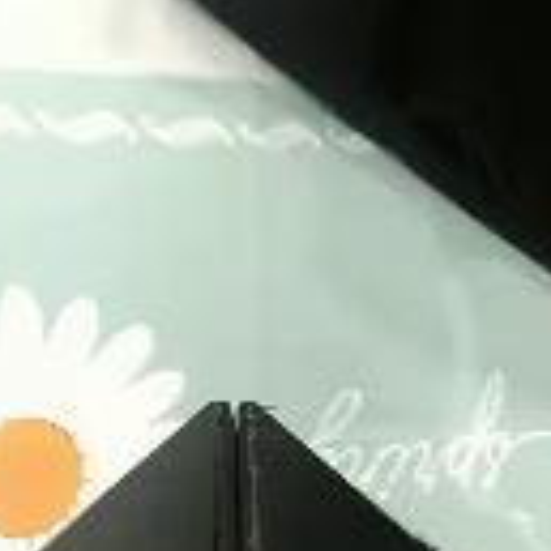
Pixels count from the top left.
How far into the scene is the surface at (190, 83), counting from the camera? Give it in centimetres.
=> Roughly 34.5 centimetres
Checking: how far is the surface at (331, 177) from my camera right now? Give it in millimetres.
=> Roughly 366 millimetres
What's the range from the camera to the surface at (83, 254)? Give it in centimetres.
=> Roughly 32.6 centimetres
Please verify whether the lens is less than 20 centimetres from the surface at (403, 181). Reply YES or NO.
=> NO
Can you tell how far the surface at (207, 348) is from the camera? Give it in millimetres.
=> Roughly 343 millimetres
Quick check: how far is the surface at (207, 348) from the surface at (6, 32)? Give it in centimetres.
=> Roughly 12.0 centimetres
